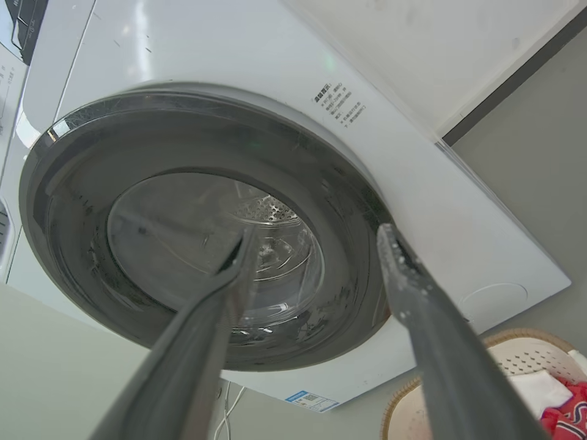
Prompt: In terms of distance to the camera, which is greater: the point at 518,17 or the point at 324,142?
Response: the point at 518,17

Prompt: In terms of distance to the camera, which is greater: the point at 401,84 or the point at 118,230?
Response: the point at 401,84

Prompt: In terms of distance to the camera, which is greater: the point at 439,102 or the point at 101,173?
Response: the point at 439,102

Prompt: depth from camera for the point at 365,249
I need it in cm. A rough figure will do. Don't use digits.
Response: thirty-six centimetres

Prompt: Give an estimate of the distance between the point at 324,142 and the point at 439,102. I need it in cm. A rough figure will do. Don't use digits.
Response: seventy-seven centimetres

